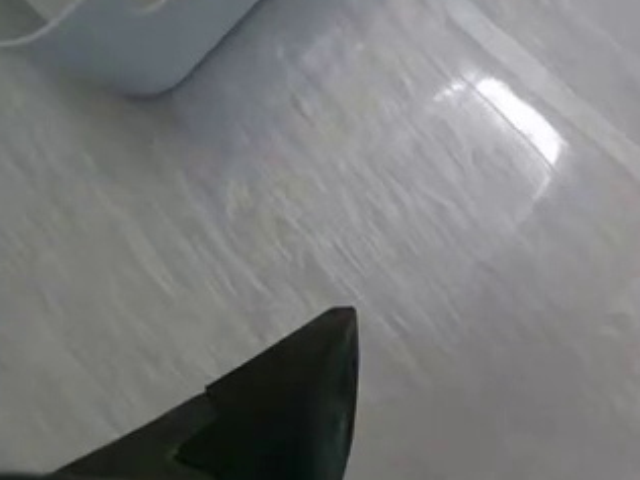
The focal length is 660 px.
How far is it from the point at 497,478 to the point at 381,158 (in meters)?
0.133

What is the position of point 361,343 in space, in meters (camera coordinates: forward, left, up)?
(0.264, -0.017, -0.041)

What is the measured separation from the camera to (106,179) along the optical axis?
0.979 ft

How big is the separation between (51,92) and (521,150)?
0.202m

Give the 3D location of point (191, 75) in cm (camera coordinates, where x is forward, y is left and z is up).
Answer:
(29.3, 5.2, 6.9)

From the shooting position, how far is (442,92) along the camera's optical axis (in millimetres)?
263

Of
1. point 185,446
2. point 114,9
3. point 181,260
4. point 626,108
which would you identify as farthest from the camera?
point 181,260

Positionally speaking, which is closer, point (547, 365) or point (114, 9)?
point (114, 9)

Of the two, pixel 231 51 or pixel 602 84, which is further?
pixel 231 51

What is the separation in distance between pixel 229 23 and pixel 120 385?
6.05 inches

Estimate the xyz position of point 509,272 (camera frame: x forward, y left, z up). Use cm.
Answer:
(25.0, -7.4, -1.3)

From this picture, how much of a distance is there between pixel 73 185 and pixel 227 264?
0.076m

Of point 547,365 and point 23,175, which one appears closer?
point 547,365

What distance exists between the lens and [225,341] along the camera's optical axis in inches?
10.97

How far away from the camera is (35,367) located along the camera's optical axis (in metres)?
0.300

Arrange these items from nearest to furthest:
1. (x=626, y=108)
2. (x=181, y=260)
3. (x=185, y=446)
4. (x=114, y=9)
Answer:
(x=185, y=446) → (x=114, y=9) → (x=626, y=108) → (x=181, y=260)

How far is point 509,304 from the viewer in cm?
24.9

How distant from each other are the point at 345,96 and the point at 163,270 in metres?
0.103

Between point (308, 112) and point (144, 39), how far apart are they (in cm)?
6.7

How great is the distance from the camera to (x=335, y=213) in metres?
0.271

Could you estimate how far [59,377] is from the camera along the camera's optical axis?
296mm

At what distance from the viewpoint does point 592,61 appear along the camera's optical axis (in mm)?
247

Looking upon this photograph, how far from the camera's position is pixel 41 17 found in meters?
0.313
